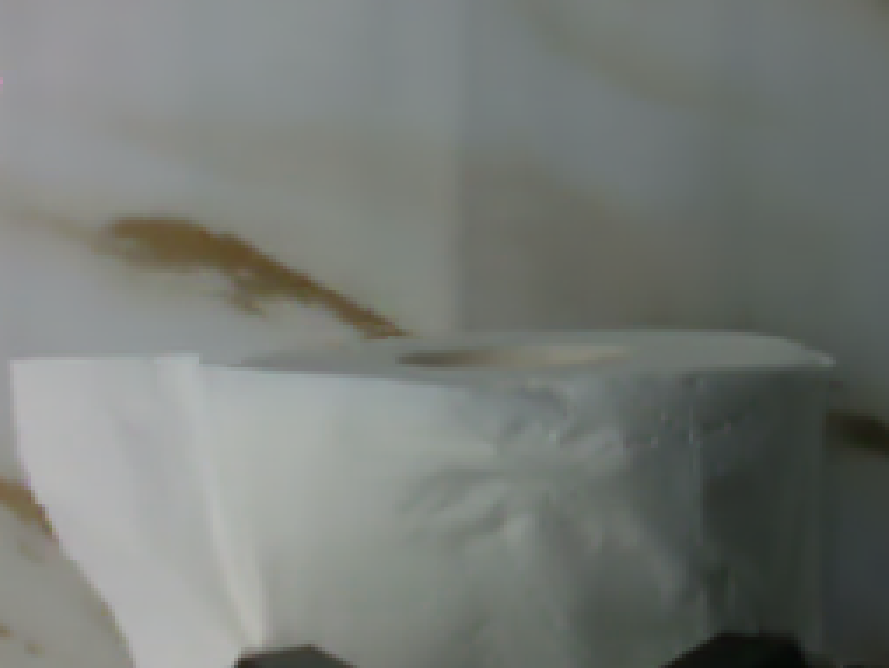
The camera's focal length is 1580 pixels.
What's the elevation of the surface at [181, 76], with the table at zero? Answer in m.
It's 0.000 m up.
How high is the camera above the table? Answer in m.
It's 0.349 m up.
